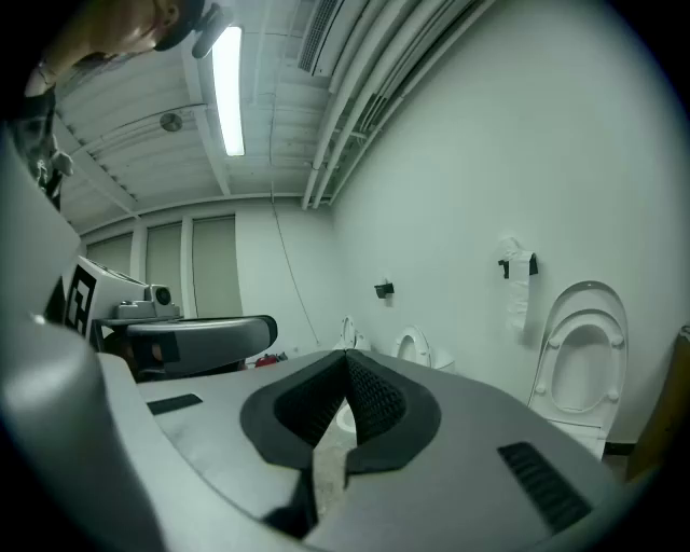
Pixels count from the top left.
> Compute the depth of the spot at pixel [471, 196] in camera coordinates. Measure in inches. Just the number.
29
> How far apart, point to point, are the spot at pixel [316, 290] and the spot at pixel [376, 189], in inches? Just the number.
63
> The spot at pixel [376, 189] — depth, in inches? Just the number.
60
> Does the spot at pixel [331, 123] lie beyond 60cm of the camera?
yes
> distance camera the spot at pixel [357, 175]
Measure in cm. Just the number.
179
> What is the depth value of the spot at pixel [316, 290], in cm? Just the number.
241
